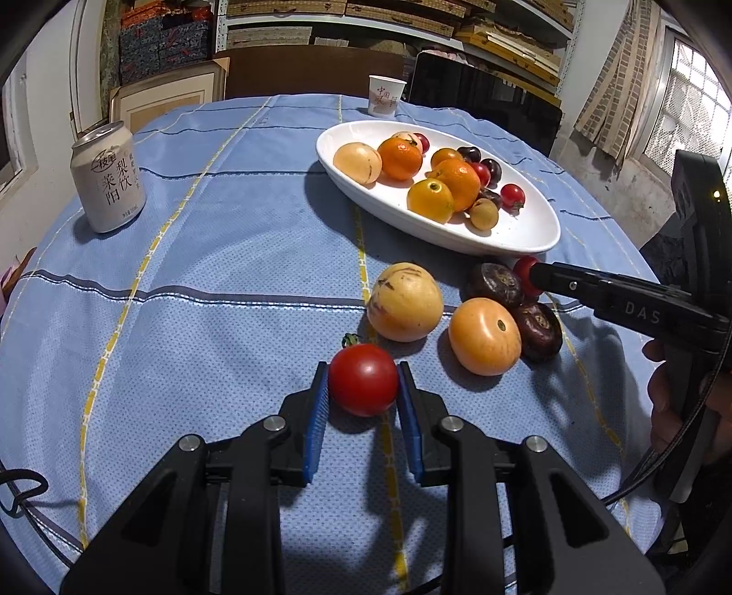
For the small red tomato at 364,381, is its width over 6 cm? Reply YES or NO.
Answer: NO
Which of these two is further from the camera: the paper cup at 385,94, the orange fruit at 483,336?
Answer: the paper cup
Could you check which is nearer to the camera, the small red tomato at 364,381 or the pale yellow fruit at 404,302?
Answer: the small red tomato
